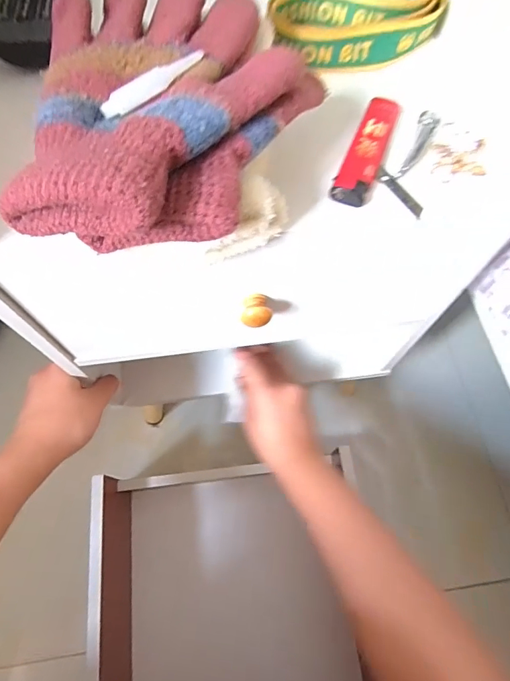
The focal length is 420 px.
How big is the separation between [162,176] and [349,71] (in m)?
0.19

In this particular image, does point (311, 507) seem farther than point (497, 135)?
Yes

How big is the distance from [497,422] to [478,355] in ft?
0.32

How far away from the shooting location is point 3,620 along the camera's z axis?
0.58 metres

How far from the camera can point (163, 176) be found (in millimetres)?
159

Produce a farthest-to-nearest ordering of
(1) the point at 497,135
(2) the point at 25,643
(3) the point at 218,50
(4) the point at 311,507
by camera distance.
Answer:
(2) the point at 25,643
(4) the point at 311,507
(1) the point at 497,135
(3) the point at 218,50

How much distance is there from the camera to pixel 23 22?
26.9cm

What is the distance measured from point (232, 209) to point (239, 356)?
319 mm

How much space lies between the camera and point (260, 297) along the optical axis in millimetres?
293

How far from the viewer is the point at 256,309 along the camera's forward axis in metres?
0.29

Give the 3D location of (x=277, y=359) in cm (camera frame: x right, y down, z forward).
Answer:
(2.6, 2.2, 48.6)

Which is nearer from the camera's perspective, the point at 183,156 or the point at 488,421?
the point at 183,156

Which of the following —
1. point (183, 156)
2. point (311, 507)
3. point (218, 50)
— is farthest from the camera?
point (311, 507)

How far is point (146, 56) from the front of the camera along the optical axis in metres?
0.20

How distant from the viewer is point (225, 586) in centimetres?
59.5

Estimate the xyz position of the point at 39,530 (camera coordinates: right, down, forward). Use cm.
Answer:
(-31.9, 28.2, 62.8)

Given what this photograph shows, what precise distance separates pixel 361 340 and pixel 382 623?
24.9 centimetres

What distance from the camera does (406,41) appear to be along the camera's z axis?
274mm

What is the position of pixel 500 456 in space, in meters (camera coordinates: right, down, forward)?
(0.335, 0.158, 0.578)

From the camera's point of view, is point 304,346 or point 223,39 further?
point 304,346

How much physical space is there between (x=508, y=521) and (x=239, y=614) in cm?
38.4

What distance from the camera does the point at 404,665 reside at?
276mm

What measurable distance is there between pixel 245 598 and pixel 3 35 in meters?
0.65
